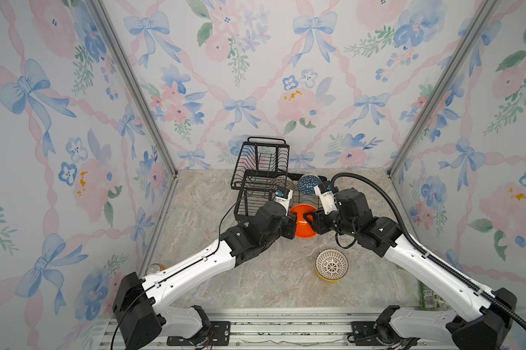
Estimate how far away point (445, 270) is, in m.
0.447
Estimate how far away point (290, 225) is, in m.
0.640
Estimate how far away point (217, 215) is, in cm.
106.2
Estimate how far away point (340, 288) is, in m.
0.854
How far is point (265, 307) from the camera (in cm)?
81.0
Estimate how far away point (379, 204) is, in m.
1.100
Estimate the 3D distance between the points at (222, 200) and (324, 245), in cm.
52.0
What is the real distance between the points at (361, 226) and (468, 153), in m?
0.570
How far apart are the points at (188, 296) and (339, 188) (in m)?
0.835
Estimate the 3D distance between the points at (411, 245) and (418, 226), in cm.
69.2
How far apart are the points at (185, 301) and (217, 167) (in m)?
0.679
